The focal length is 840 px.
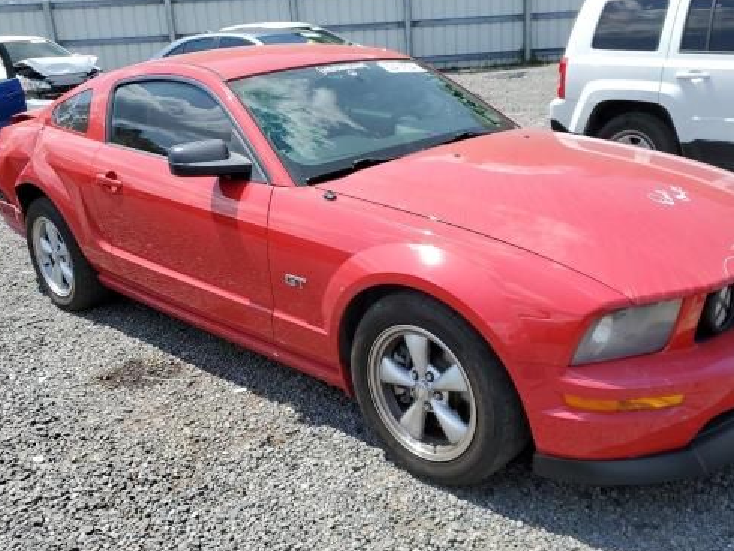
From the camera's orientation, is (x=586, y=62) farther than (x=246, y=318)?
Yes

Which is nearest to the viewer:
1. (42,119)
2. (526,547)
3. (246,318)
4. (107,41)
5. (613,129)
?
(526,547)

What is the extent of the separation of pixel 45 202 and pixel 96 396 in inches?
59.4

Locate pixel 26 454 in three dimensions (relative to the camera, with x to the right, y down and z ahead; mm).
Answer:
(-1459, 767, 3669)

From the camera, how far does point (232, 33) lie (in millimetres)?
12854

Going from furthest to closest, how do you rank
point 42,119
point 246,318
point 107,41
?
point 107,41, point 42,119, point 246,318

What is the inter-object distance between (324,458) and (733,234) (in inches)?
71.7

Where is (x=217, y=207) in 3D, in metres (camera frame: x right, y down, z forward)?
(-0.66, -0.30, 3.74)

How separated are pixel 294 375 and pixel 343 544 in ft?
4.49

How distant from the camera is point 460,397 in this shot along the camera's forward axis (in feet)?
9.98

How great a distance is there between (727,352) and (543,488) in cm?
86

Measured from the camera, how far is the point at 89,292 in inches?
199

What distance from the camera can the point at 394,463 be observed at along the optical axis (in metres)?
3.38

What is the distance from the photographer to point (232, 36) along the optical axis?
12.5m

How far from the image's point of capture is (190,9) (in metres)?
19.5

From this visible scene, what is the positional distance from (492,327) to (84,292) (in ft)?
10.2

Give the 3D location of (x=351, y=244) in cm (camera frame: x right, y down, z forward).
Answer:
(-6, -12, 319)

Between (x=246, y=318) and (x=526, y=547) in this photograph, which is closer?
(x=526, y=547)

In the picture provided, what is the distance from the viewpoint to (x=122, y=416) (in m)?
3.94

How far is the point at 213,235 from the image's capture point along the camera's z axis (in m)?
3.80

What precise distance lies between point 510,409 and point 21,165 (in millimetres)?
3699

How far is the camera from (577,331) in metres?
2.62

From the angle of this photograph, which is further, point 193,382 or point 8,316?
point 8,316
